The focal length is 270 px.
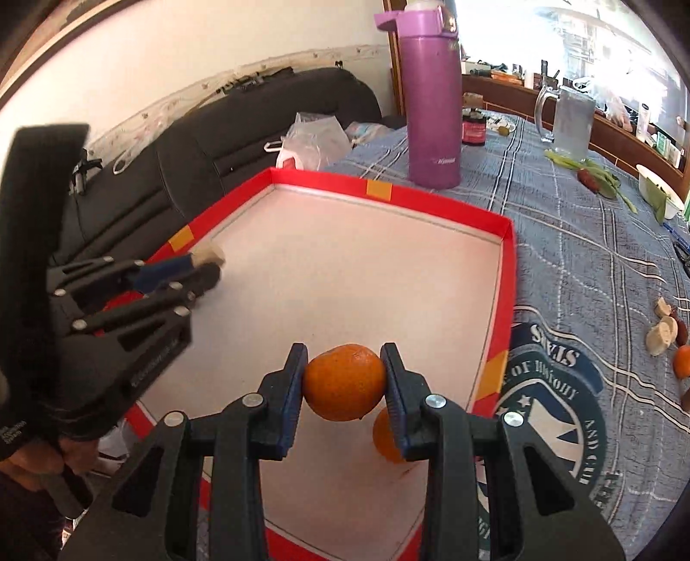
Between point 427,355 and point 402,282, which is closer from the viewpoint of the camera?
point 427,355

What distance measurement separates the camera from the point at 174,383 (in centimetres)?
14.3

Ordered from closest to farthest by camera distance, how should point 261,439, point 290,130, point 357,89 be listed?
point 261,439
point 290,130
point 357,89

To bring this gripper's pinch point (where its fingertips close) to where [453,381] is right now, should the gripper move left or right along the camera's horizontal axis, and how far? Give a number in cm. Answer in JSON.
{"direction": "right", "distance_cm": 6.2}

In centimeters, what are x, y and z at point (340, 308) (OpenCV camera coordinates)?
(-0.1, 1.6, 17.4)

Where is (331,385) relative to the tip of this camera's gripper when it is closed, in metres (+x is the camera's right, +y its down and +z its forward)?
(-0.005, 0.000, -0.037)

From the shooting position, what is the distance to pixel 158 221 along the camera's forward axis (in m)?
0.77

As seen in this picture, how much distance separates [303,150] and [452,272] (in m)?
0.65

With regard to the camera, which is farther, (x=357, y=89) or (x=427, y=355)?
(x=357, y=89)

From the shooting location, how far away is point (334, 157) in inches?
27.62

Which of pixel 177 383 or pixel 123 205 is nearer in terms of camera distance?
pixel 177 383

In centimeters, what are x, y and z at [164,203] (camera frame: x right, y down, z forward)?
(-64.1, -29.7, 77.4)

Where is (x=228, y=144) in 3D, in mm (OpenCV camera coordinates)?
(-429, -529, 836)

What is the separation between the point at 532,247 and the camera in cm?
19.4

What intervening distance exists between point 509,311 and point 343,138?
2.491 ft

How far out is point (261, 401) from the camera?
7.4 centimetres

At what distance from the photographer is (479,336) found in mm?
149

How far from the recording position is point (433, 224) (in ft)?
0.73

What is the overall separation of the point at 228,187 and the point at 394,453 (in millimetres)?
999

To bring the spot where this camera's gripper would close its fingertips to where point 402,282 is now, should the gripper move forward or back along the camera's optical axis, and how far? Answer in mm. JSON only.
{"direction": "forward", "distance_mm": 55}

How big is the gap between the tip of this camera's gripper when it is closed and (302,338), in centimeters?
4.1

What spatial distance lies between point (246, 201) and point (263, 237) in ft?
0.22

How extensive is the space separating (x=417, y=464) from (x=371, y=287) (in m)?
0.12

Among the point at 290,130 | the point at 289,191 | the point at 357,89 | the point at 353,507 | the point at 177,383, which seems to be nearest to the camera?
the point at 353,507

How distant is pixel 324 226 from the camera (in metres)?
0.23

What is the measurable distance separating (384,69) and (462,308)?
1.72 m

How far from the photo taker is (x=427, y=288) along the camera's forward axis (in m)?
0.18
